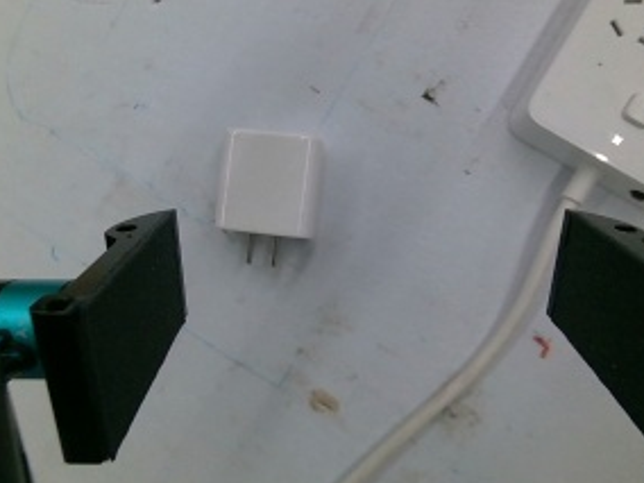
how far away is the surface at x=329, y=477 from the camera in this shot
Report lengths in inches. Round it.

10

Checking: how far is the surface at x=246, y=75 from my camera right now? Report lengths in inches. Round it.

10

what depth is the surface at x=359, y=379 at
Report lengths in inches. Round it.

10

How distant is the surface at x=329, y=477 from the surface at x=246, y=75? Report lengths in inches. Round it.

8

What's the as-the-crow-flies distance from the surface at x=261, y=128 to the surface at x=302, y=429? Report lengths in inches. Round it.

6

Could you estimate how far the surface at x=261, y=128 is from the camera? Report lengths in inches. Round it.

10

